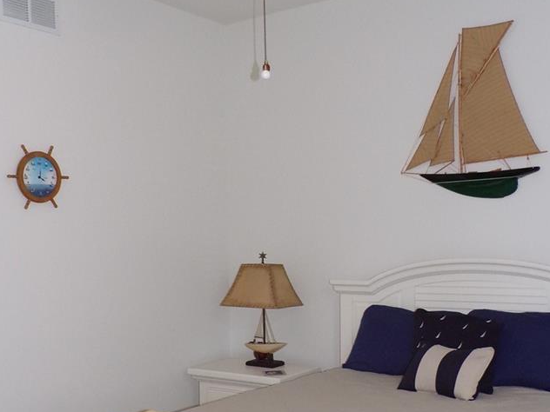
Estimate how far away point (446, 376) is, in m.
3.130
